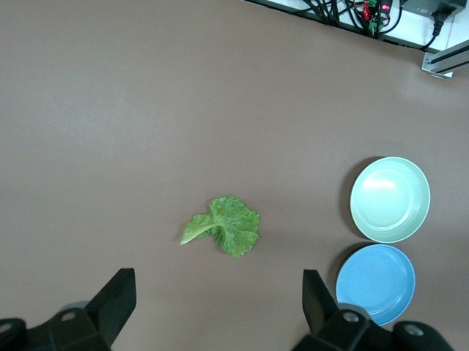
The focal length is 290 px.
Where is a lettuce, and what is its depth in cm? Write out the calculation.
Position in the image: (230, 222)
Edges: (193, 217), (257, 231)
Apparent size = sqrt((257 - 193)**2 + (231 - 217)**2) = 66 px
True size ~ 14.2 cm
Depth = focal length * true size / apparent size = 290 * 14.2 / 66 = 62.4 cm
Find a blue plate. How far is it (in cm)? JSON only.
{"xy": [377, 277], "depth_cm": 66.9}
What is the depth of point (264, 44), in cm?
60.5
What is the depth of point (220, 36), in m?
0.591
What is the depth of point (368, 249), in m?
0.655
